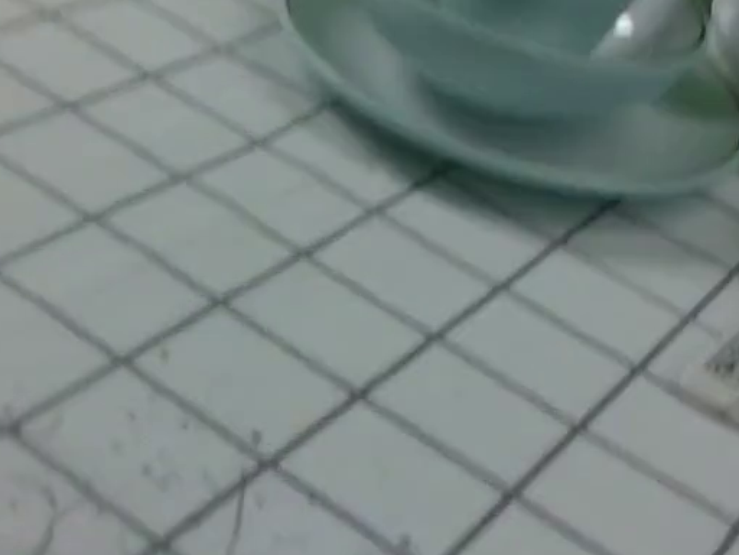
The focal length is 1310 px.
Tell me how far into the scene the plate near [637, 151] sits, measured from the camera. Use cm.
approximately 46.2 cm
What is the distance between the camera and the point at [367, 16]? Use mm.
approximately 490 mm
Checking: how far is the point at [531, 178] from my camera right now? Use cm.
approximately 43.2 cm
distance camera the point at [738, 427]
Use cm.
approximately 36.9 cm
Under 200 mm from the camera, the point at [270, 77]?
no
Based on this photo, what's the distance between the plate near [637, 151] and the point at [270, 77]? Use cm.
approximately 12.9 cm
